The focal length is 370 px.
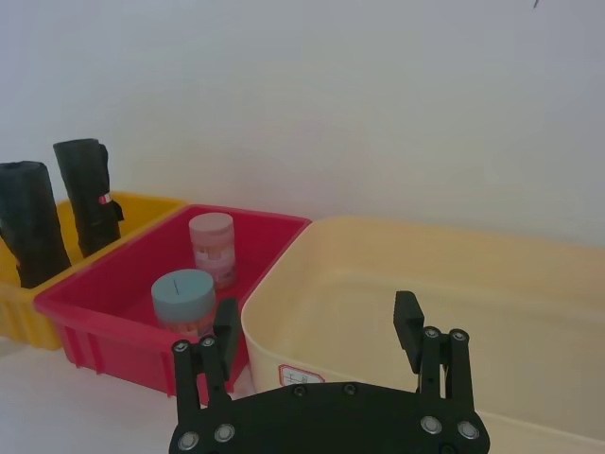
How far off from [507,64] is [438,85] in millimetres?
68

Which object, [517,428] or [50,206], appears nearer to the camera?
[517,428]

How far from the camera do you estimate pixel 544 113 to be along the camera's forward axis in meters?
0.382

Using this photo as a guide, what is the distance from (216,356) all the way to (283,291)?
0.218 metres

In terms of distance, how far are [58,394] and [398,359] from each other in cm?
29.5

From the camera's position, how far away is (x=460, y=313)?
0.398m

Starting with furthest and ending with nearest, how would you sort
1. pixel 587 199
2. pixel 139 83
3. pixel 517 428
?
pixel 139 83 > pixel 587 199 > pixel 517 428

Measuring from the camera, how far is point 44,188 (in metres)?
0.356

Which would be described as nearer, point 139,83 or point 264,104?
point 264,104

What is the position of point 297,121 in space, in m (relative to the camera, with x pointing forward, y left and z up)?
(0.477, 0.009, 0.136)

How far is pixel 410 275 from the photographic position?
1.454 ft

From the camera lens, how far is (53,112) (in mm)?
602

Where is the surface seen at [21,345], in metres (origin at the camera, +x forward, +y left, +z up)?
(0.351, 0.270, -0.113)

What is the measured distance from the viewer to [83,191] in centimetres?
43.4

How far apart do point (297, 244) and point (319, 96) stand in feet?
0.627

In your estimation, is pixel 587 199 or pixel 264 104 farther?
pixel 264 104

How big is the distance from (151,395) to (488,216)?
15.92 inches

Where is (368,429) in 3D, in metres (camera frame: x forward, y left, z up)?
(0.101, -0.018, -0.056)

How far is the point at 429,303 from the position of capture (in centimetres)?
41.5

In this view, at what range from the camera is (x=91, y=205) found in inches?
17.43

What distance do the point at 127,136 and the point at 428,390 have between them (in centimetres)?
58.2

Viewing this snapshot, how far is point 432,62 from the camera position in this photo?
1.306ft

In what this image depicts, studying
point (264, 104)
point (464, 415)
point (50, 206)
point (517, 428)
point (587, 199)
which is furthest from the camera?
point (264, 104)
